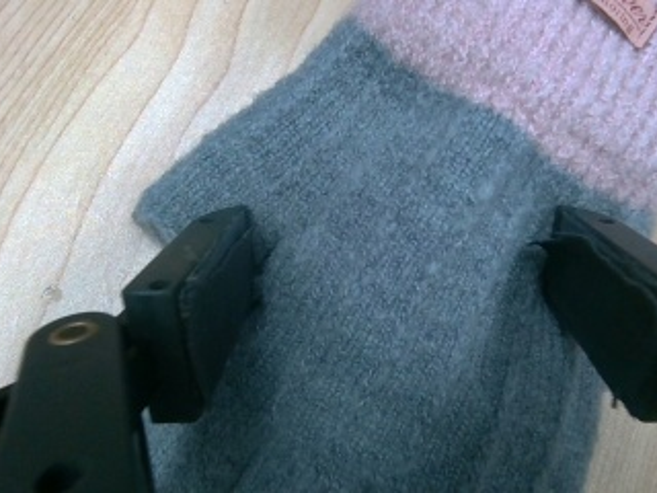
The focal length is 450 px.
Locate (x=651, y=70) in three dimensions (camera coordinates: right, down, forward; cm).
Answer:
(7.8, -4.2, 10.0)

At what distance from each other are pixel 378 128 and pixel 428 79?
0.016m

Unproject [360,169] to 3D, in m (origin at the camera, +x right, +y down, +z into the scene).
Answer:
(0.007, -0.017, 0.097)

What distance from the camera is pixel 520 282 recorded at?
0.090m

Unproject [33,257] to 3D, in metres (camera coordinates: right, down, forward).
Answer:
(-0.070, 0.003, 0.114)

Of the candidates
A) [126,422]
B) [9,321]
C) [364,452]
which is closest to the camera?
[126,422]

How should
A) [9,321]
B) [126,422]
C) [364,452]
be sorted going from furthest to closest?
[9,321]
[364,452]
[126,422]

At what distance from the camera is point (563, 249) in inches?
3.27

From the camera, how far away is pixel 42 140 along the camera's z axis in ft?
0.399

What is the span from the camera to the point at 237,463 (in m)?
0.086

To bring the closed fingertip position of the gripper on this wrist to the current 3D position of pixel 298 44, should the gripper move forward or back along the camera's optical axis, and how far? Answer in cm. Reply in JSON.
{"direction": "forward", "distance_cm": 1.9}

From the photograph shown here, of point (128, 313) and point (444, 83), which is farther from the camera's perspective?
point (444, 83)

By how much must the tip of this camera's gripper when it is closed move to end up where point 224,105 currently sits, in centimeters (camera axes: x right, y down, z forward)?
(-4.8, -4.0, 1.4)

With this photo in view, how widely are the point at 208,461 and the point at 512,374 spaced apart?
0.061 meters

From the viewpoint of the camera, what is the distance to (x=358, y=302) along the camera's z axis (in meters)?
0.089

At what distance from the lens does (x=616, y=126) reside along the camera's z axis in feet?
0.324

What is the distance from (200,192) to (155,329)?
0.040 metres

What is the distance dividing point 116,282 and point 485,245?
3.41 inches

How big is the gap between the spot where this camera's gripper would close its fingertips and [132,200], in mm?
71

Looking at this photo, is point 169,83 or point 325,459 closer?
point 325,459

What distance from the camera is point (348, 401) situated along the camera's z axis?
0.278 ft

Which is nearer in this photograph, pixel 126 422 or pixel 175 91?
pixel 126 422

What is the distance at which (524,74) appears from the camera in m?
0.096

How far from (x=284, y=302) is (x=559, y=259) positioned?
0.056 m

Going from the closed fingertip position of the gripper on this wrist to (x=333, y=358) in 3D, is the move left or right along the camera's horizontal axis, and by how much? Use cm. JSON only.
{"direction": "left", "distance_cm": 1.9}

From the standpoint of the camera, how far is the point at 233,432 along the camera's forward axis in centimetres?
8.7

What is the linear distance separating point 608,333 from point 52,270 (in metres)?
0.121
